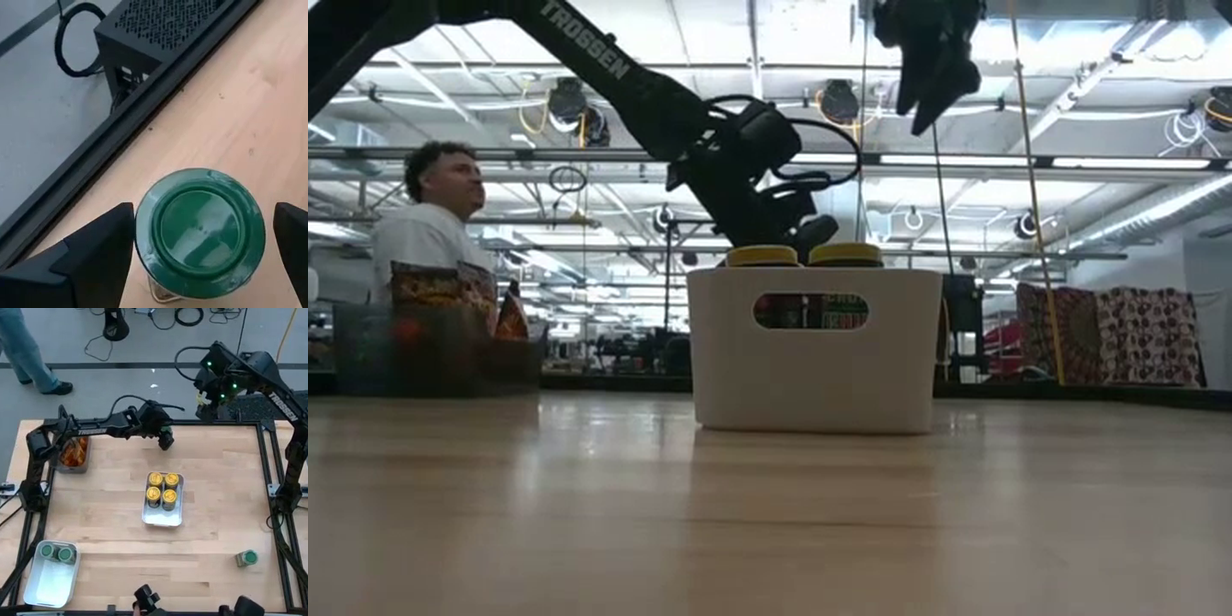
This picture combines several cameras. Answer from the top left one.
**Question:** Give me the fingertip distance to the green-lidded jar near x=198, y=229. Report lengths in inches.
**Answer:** The green-lidded jar near x=198, y=229 is 0.5 inches away.

